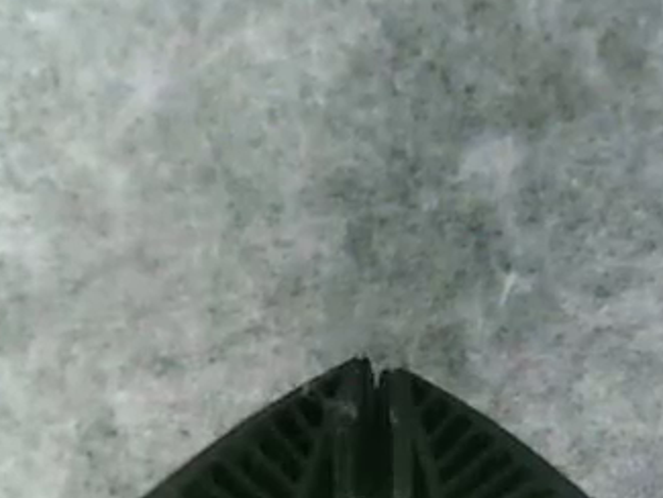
The depth of the grey carpet at [653, 58] is 12.4 centimetres.
Out of point [323, 456] and point [82, 468], closest to the camera is point [323, 456].
Between the grey carpet at [653, 58] and point [190, 223], the distance is 6.9 centimetres.
From the lens, point [190, 223] is about 13.4 centimetres away.
The camera's distance to point [631, 131] comes out to 12.6 centimetres.
Measured point to point, point [588, 450] and point [82, 468] are 7.7 centimetres apart.
